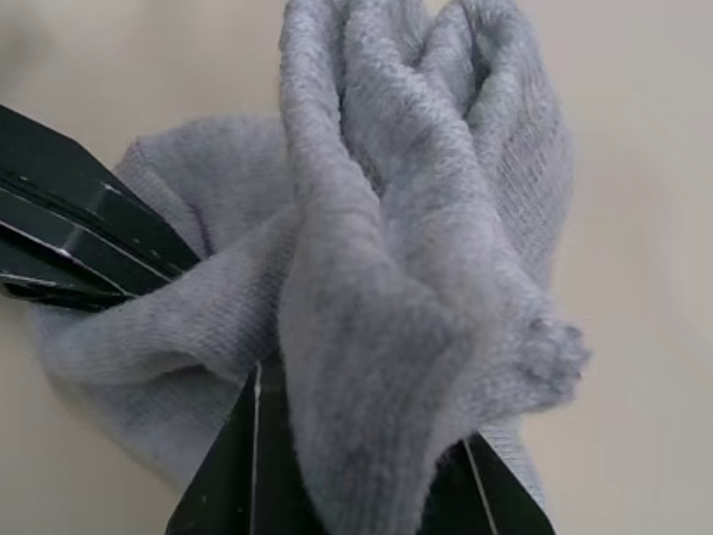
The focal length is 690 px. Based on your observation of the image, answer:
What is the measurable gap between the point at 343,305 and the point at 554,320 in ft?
0.071

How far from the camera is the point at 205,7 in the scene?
0.595 feet

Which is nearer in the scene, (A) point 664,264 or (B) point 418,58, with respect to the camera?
(B) point 418,58

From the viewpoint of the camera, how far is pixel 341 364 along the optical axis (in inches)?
2.47

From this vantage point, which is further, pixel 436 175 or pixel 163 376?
pixel 163 376

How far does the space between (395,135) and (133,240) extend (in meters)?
0.066

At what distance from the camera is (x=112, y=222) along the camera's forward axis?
12.6 centimetres

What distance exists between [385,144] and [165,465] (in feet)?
0.264

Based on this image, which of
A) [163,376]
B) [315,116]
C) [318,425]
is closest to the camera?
[318,425]

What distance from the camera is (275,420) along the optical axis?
67 millimetres

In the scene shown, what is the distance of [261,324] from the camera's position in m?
0.102

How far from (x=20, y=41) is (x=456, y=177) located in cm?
15.6

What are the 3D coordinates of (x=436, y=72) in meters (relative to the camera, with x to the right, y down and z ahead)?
(0.010, -0.025, 0.090)

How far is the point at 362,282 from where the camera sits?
0.206ft

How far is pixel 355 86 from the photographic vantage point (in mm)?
87

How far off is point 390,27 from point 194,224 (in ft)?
0.197

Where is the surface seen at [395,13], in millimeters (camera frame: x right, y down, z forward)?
(5, -35, 96)

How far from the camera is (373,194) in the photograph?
0.077 metres

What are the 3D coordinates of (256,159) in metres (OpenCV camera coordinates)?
(-0.019, -0.020, 0.125)

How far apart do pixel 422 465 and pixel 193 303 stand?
57 millimetres

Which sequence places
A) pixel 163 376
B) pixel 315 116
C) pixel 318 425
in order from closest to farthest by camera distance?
1. pixel 318 425
2. pixel 315 116
3. pixel 163 376

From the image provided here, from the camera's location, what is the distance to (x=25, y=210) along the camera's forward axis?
0.404ft
